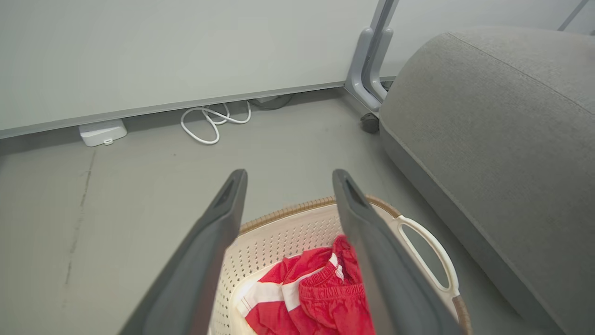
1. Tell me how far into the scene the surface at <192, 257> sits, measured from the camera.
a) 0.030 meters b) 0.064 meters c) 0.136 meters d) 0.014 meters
b
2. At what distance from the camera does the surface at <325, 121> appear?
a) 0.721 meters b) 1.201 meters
a
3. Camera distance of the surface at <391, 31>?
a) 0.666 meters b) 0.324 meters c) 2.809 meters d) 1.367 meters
a
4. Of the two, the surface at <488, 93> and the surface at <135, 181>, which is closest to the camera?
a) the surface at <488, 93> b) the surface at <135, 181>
a
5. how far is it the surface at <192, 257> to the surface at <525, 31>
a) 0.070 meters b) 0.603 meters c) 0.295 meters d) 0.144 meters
b
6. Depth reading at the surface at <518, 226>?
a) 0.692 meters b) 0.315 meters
b
